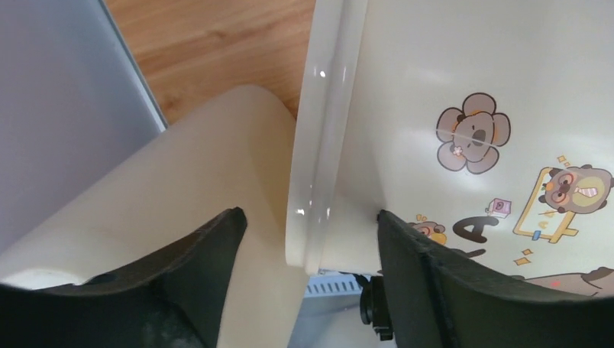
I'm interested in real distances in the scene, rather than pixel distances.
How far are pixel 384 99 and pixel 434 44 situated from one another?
0.030m

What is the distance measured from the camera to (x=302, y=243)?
159 millimetres

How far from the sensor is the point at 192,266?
0.290 ft

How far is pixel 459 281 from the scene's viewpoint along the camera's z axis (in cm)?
7.1

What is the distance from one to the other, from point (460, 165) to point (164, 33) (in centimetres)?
34.4

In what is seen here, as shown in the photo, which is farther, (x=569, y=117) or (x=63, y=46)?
(x=63, y=46)

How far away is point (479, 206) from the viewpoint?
15.9 centimetres

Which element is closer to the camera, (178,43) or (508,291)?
(508,291)

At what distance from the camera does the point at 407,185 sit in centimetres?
15.6

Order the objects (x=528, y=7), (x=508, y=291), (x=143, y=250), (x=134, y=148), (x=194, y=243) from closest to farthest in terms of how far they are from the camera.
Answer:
(x=508, y=291), (x=194, y=243), (x=528, y=7), (x=143, y=250), (x=134, y=148)

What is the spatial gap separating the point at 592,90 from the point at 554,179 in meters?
0.041

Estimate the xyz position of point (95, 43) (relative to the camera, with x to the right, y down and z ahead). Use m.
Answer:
(-0.243, -0.149, 0.376)

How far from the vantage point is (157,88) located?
1.294 ft

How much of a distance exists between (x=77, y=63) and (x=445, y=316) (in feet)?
1.405

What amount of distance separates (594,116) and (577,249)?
6.5 centimetres

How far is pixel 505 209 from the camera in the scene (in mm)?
158

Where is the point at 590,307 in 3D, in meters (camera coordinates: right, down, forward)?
(0.036, 0.017, 0.041)

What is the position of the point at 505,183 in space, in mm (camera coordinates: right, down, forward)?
(94, 5, 155)

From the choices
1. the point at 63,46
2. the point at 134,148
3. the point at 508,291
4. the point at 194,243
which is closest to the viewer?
the point at 508,291

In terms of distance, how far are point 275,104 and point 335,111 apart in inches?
9.24

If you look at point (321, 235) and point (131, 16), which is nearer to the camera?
point (321, 235)

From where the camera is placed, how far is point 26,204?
300mm

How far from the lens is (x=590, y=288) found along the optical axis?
0.544ft
